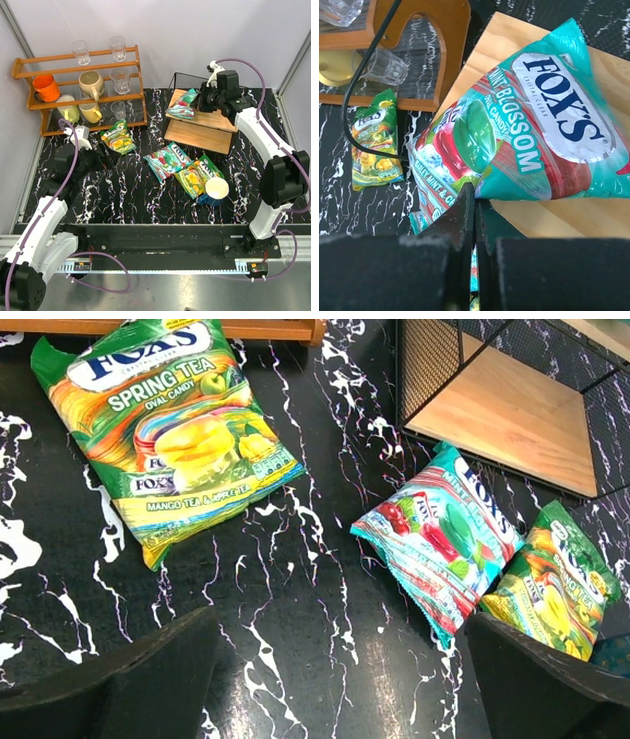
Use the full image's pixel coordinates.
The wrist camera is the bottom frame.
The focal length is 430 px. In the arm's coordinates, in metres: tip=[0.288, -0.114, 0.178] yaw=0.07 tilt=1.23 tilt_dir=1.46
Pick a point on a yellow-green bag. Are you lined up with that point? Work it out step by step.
Yellow-green bag: at (555, 584)
Spot straight below the gripper: (235, 659)
Error right in the image ≈ 0.301 m
Error up in the image ≈ 0.086 m
Image right, in the arm's axes = (cos(yaw), sin(yaw)) = (cos(0.07), sin(0.07)) = (0.998, 0.070)
Image up, in the arm's axes = (-sin(yaw), cos(yaw)) = (-0.070, 0.998)
Move = error right * image right + error up * image up = 0.301 * (0.998, 0.070) + 0.086 * (-0.070, 0.998) = (0.294, 0.107) m
Target = tip + move = (0.288, -0.114) + (0.294, 0.107) = (0.582, -0.007) m
Distance to move = sqrt(0.294^2 + 0.107^2) = 0.313 m
Lined up (within 0.02 m)? 0.313 >= 0.02, so no
